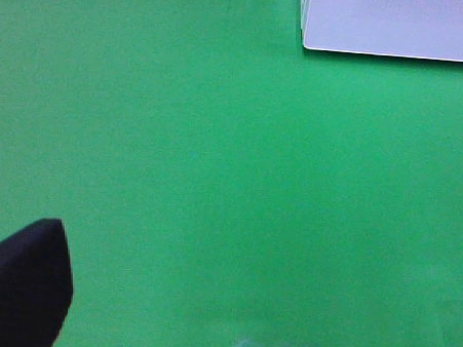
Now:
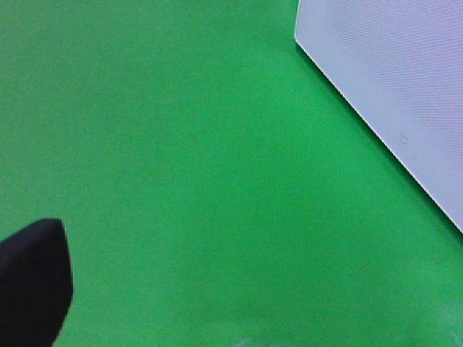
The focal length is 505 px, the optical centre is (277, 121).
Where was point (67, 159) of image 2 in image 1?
[67, 160]
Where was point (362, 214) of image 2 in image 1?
[363, 213]
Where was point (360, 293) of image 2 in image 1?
[361, 293]
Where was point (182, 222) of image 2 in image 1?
[182, 222]
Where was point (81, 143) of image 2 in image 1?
[81, 143]
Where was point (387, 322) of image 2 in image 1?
[388, 322]
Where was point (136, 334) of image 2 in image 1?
[136, 334]
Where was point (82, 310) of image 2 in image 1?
[82, 311]
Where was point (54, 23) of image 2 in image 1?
[54, 23]
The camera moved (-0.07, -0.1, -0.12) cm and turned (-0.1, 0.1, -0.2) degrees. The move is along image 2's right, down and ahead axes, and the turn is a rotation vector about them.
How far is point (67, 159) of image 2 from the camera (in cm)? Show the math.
In image 1: (67, 160)
Lens distortion: small
Corrected for the turn = (67, 160) rotated by (0.1, -0.1, 0.2) degrees = (66, 158)
Disparity in x = 66 − 67 = -1 px, too small to triangulate
Estimated depth ≈ 44.0 cm
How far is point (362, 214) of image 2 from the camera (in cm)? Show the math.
In image 1: (363, 213)
Lens distortion: small
Corrected for the turn = (363, 213) rotated by (0.1, -0.1, 0.2) degrees = (362, 212)
Disparity in y = 212 − 214 = -2 px, too small to triangulate
Estimated depth ≈ 42.2 cm
